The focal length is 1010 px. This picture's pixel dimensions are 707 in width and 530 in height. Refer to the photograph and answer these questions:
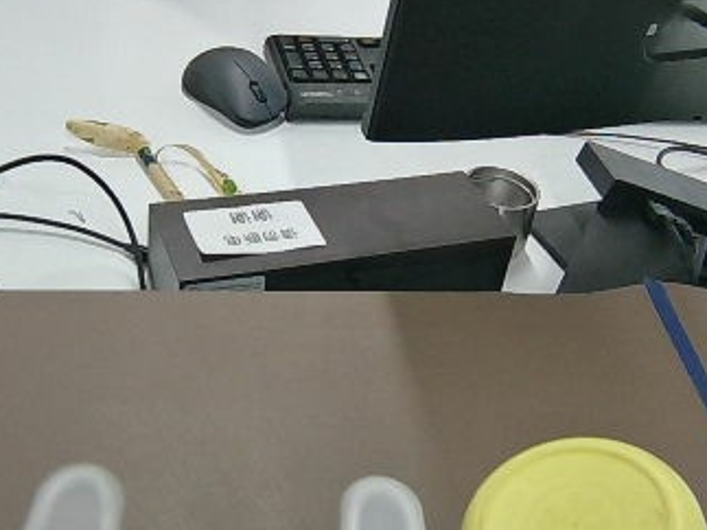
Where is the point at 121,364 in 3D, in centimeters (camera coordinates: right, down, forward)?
(-10.8, 4.6, 47.3)

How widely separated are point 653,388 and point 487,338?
0.085 metres

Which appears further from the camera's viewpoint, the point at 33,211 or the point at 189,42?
the point at 189,42

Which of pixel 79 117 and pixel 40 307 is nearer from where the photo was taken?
pixel 40 307

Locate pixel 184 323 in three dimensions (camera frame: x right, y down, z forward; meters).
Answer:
(-0.083, 0.029, 0.500)

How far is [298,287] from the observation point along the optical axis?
24.37 inches

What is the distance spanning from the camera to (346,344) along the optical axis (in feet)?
1.653

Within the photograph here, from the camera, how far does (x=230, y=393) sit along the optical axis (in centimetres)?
46.7

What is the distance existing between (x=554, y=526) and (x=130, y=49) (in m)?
0.788

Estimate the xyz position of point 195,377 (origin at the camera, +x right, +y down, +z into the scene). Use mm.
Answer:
(-73, 52, 472)

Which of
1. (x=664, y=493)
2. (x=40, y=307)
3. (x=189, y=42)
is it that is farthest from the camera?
(x=189, y=42)

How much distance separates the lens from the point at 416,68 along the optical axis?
57.4cm

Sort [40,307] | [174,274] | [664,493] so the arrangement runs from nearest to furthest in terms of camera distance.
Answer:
[664,493], [40,307], [174,274]

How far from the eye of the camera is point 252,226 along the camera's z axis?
63.2cm

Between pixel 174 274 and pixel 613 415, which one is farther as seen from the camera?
pixel 174 274

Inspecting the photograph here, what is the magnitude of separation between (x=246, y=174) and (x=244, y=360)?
0.336 m

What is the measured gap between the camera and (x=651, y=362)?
0.524 m

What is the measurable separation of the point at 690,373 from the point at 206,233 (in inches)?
11.44

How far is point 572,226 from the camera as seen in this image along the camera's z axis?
31.13 inches

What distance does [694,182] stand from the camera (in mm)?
806

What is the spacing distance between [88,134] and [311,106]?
19.4cm

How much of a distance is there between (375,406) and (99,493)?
25.9 centimetres

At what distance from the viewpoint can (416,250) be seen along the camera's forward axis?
0.638 meters
